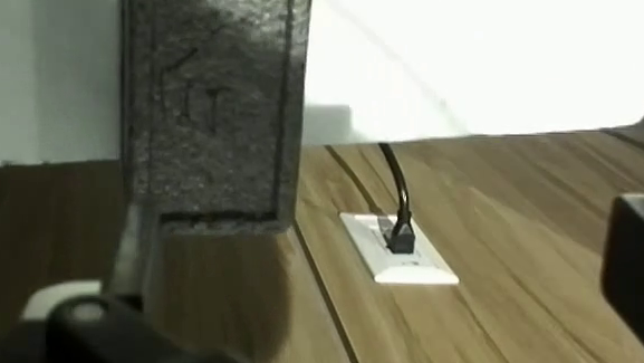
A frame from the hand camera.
Prompt: the black plug @ column 400, row 238 vs the surface at column 586, row 181, which is further away
Response: the surface at column 586, row 181

Prompt: How much greater is the camera distance to the surface at column 248, row 331 than to the surface at column 367, row 13?
Response: 43.2 cm

Prompt: Which object has the greater depth, the surface at column 20, row 172 or the surface at column 105, row 63?
Response: the surface at column 20, row 172

Prompt: what is distance of the surface at column 31, row 47 to the camera
Response: 23.4 cm

Prompt: what depth is the surface at column 247, row 182 at
Response: 24.2 cm

Prompt: The surface at column 367, row 13 to the surface at column 586, row 181, how far?
Response: 90.5 cm

